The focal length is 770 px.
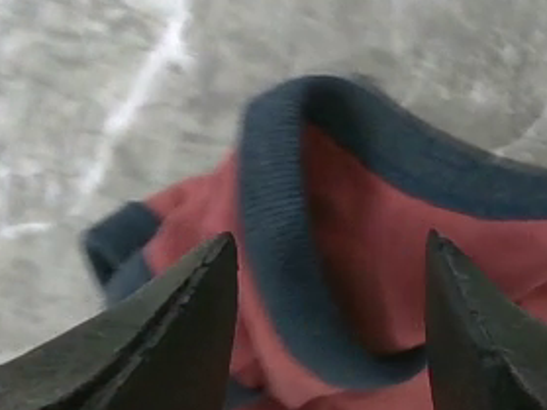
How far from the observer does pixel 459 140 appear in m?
0.17

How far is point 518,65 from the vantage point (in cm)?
15.6

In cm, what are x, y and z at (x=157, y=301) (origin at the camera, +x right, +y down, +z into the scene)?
(-1.6, 1.3, 10.9)

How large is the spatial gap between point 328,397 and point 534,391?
12.6cm

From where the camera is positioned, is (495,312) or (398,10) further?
(398,10)

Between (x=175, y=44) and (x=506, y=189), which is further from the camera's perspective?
(x=175, y=44)

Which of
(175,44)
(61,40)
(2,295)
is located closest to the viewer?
(175,44)

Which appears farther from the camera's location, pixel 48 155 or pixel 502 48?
pixel 48 155

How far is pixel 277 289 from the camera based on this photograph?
0.550ft

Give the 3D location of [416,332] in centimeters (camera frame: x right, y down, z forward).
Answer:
(3.3, 2.9, 17.4)

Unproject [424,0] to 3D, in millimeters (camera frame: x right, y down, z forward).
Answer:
(33, -45, 164)

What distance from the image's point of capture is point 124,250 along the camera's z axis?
200 millimetres

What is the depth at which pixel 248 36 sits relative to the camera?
19.6cm

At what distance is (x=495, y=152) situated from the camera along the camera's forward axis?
0.538 feet

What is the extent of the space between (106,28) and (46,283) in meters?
0.10

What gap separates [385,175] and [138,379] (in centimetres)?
9.7

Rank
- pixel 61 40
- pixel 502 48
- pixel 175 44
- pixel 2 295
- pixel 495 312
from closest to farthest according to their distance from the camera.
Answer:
1. pixel 495 312
2. pixel 502 48
3. pixel 175 44
4. pixel 61 40
5. pixel 2 295

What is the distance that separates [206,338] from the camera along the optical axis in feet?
0.41

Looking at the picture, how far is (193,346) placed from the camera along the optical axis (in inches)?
4.48

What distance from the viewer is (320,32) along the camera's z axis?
18.3 centimetres

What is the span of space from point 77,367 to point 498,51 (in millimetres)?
110

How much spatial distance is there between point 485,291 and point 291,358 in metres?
0.07

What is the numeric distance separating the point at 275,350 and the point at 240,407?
1.20 inches
